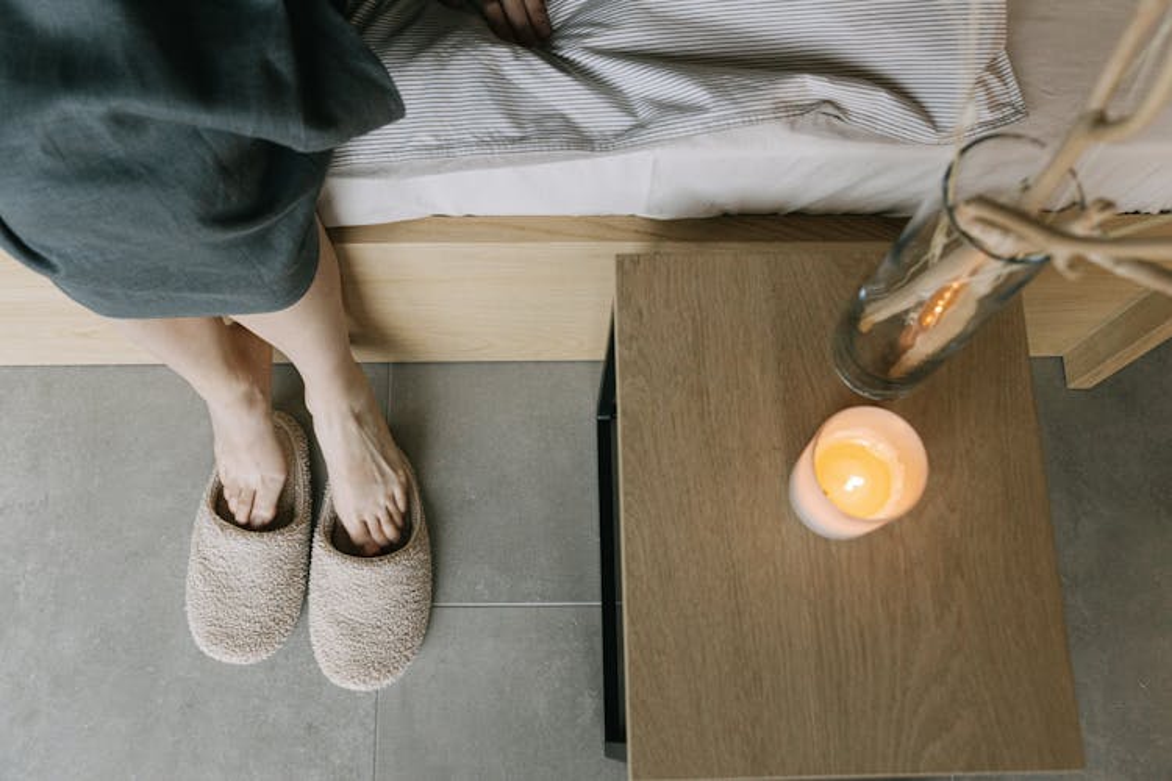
> Between the glass vase at pixel x=936, y=277 and the lit candle at pixel x=858, y=474, how far is it? Answer in a sentence.
The direct distance between the lit candle at pixel x=858, y=474 and the glass vase at pixel x=936, y=277 works out to 0.147 metres.
> What is the direct line distance between the pair of slippers at pixel x=277, y=578 and the wooden nightstand at pixel x=802, y=597? Answer in a sentence.
Measured point to point, the pair of slippers at pixel x=277, y=578 and the wooden nightstand at pixel x=802, y=597 are 0.505 metres apart.
> Taking the lit candle at pixel x=858, y=474 as the reference, how far behind it is the pair of slippers at pixel x=277, y=578 in depth? Answer in a sentence.
The distance from the camera to the pair of slippers at pixel x=277, y=578 exceeds that to the lit candle at pixel x=858, y=474 by 0.291 metres.
> Depth of the beige fuzzy slipper at pixel x=252, y=563 from the viewer? Answer in a sentence.
The beige fuzzy slipper at pixel x=252, y=563 is at a depth of 1.058 metres.
